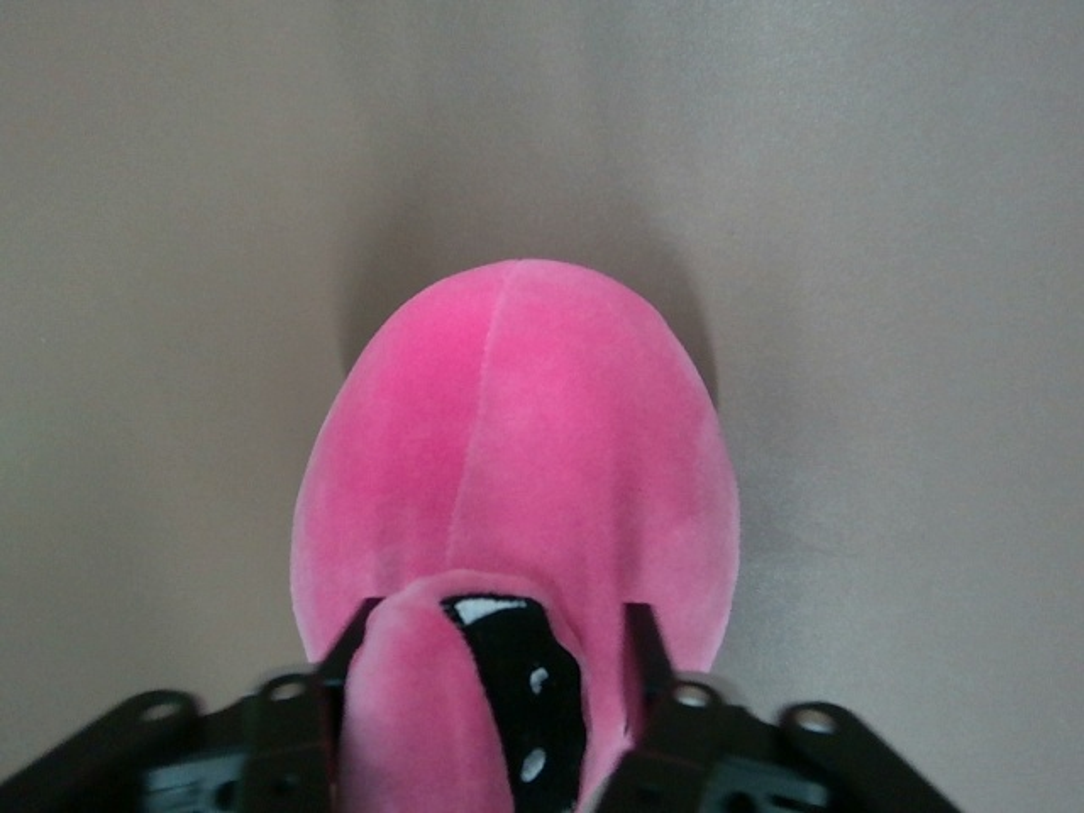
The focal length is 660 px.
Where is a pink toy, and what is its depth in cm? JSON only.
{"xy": [520, 475], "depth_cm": 14.7}
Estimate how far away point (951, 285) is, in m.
0.21
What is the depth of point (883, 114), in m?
0.20
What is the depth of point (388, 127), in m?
0.23
